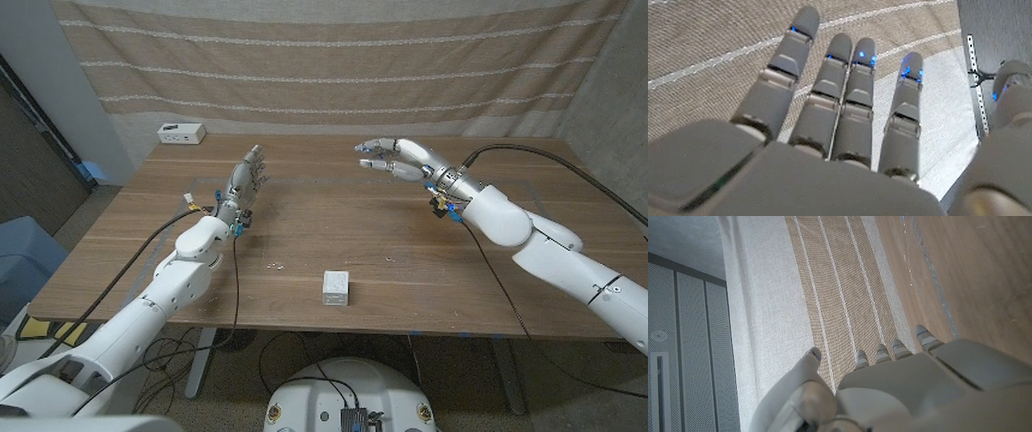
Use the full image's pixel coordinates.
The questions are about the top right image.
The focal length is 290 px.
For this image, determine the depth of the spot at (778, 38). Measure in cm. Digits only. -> 58.3
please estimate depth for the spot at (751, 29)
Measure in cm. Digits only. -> 55.1
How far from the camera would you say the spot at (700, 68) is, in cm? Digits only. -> 49.5
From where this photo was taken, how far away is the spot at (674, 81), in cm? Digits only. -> 47.2
